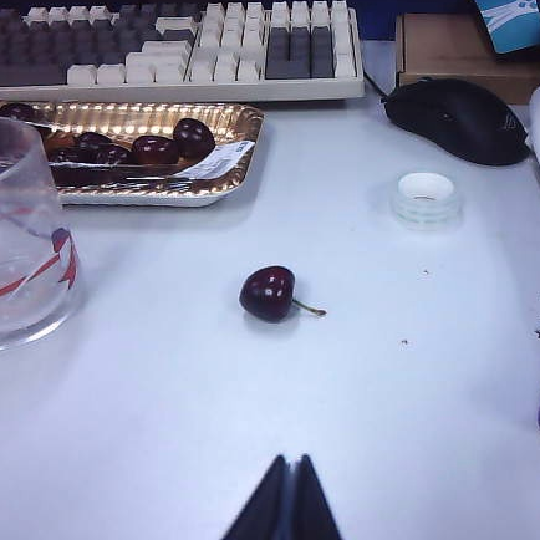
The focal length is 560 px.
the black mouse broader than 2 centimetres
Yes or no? Yes
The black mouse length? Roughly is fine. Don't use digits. Twelve centimetres
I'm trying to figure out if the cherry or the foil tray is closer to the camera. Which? The cherry
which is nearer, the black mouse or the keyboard The black mouse
